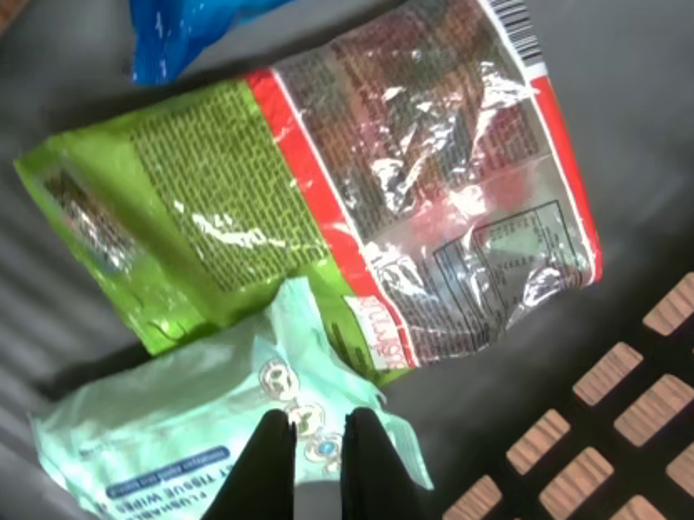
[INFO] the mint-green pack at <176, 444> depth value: 17.9 cm.
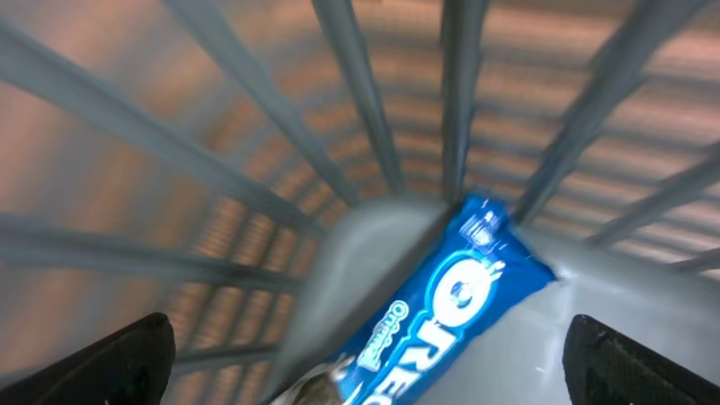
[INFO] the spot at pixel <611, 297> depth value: 18.1 cm.
